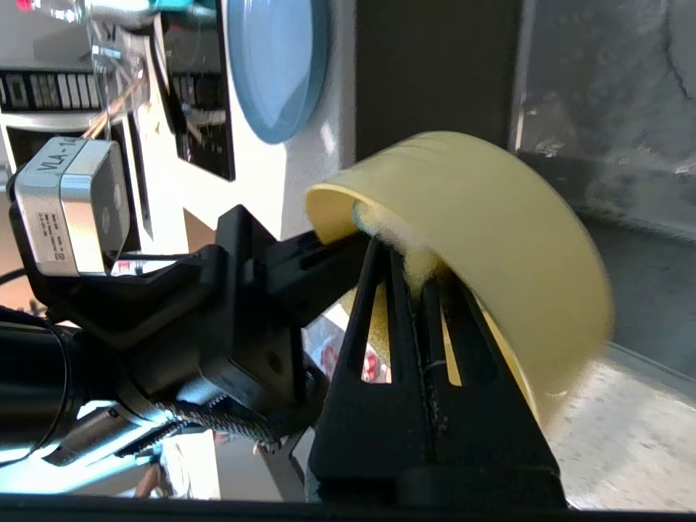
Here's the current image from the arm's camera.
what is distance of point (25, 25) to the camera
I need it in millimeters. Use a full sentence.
From the viewpoint of this photo, point (25, 25) is 1372 millimetres away.
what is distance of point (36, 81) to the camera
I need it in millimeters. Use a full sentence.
From the viewpoint of this photo, point (36, 81) is 1095 millimetres away.
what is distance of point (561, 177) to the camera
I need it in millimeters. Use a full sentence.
From the viewpoint of this photo, point (561, 177) is 468 millimetres away.
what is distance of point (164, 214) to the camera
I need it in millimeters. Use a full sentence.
From the viewpoint of this photo, point (164, 214) is 1167 millimetres away.
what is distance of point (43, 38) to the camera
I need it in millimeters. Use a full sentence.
From the viewpoint of this photo, point (43, 38) is 1407 millimetres away.
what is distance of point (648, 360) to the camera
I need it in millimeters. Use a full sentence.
From the viewpoint of this photo, point (648, 360) is 228 millimetres away.
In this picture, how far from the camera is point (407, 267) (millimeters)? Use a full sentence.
Point (407, 267) sits 124 millimetres from the camera.
